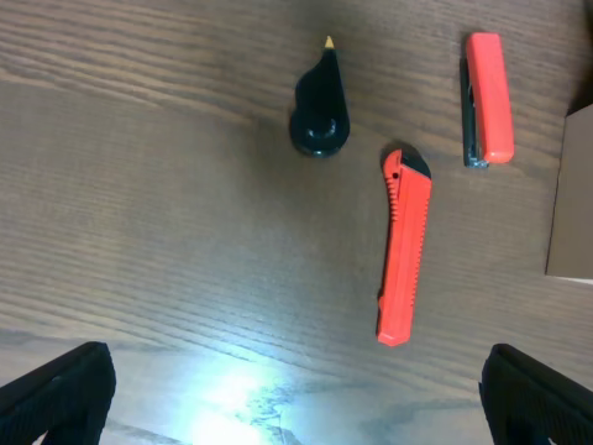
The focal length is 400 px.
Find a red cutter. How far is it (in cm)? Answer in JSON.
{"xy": [405, 168], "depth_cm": 30.7}
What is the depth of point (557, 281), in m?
0.32
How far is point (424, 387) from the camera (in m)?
0.31
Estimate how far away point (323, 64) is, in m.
0.31
